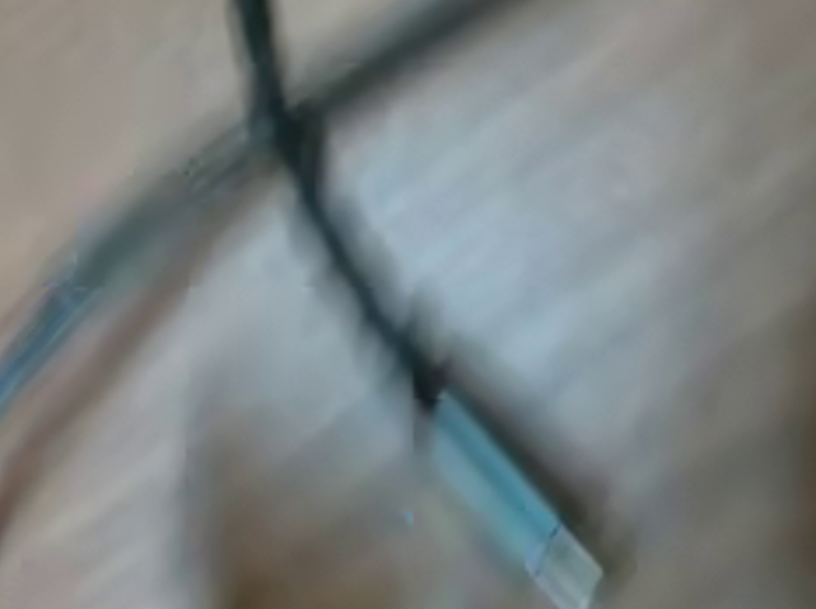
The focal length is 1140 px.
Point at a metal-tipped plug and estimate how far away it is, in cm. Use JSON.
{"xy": [520, 502], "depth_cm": 14.2}
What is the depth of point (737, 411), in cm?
13.6
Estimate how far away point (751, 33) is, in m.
0.14
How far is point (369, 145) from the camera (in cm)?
15.0
